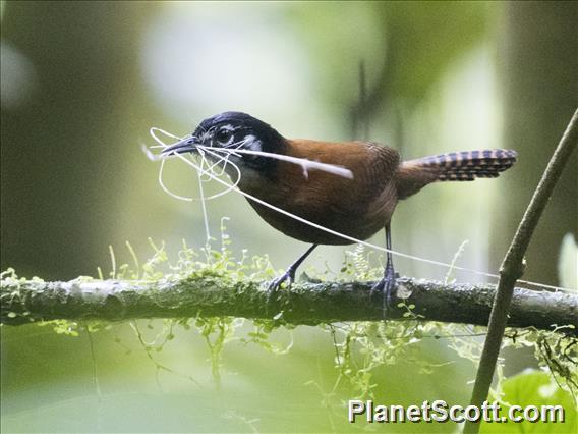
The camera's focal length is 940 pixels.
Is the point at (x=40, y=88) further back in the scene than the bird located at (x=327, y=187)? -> Yes
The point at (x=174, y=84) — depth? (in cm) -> 44.4
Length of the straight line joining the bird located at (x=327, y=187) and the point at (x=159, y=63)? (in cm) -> 14.3
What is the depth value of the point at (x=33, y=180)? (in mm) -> 481
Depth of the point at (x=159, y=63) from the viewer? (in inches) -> 18.0
